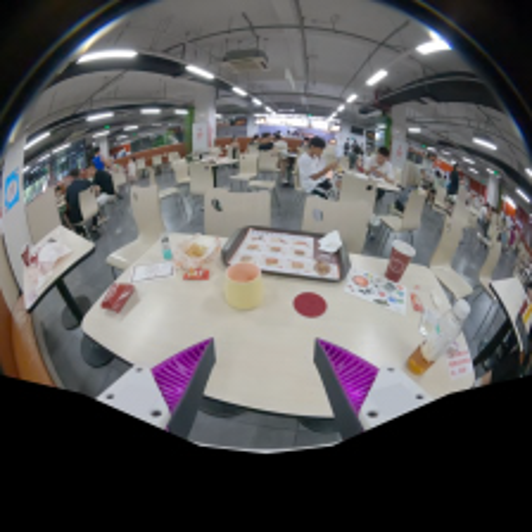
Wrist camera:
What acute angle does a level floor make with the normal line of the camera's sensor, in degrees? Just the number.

36

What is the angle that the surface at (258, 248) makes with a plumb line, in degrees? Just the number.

88

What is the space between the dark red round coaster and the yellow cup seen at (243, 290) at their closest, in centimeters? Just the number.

8

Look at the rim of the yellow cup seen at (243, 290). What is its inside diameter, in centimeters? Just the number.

8

